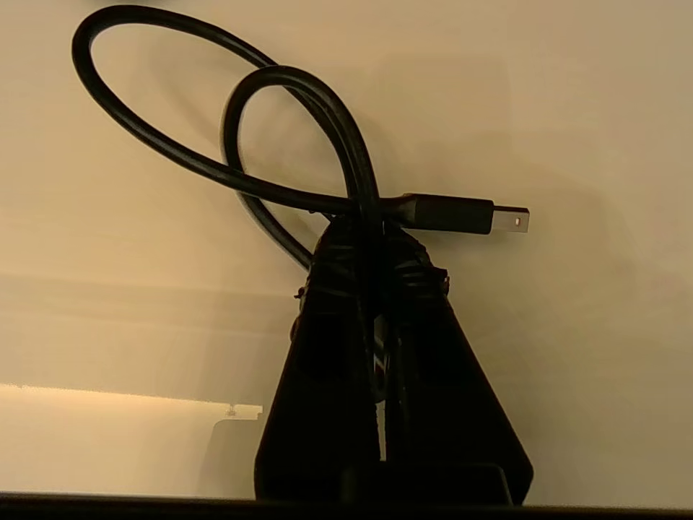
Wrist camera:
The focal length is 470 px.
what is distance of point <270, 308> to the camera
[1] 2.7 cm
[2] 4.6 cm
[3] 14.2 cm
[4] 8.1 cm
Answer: [3]
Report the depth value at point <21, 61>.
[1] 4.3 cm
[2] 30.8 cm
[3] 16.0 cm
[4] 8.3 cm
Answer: [3]
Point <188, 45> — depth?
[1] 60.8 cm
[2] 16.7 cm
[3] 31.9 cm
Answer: [2]
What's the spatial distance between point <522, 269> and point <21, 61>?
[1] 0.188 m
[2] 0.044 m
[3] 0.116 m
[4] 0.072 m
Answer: [1]
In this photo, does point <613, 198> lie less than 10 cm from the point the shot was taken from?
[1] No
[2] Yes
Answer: [1]
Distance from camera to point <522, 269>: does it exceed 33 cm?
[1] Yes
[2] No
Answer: [2]
